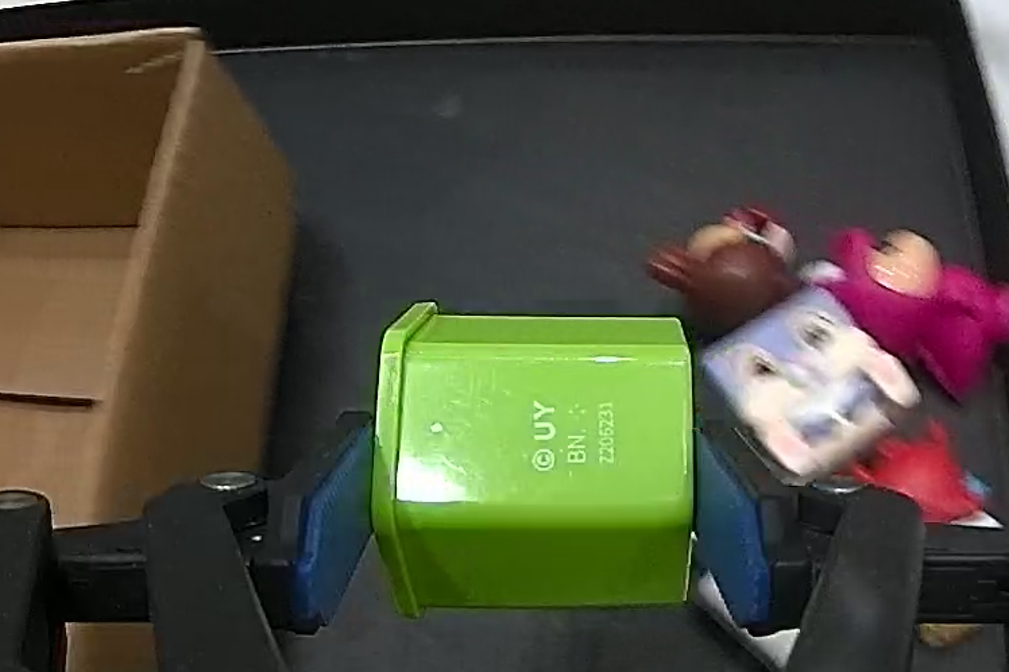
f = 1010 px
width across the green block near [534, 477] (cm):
4.0
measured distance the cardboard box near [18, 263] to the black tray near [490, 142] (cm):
18.1
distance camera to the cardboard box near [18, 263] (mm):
334
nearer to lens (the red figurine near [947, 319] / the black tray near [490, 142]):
red figurine
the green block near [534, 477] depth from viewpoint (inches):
4.9
